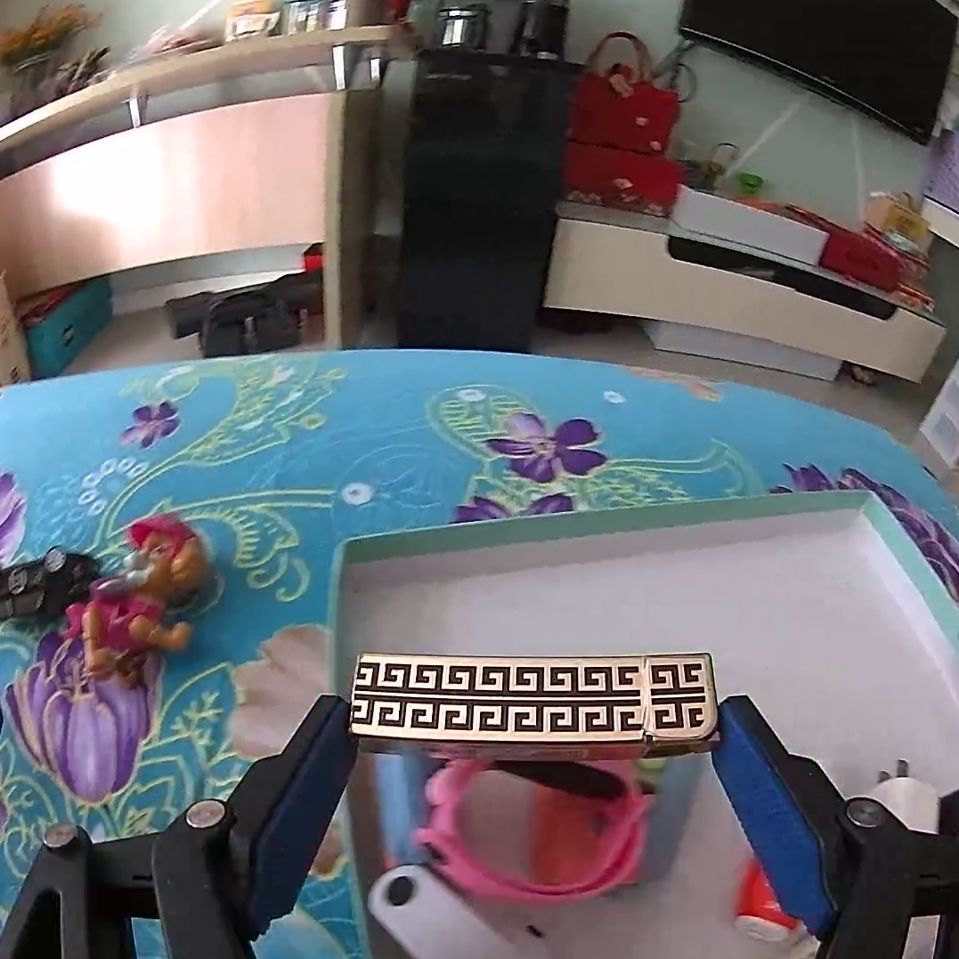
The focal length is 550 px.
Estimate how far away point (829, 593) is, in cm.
25.8
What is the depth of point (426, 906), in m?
0.12
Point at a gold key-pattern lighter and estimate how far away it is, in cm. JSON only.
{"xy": [533, 695], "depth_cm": 11.2}
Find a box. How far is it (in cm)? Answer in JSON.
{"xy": [711, 605], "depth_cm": 24.4}
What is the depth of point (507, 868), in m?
0.16
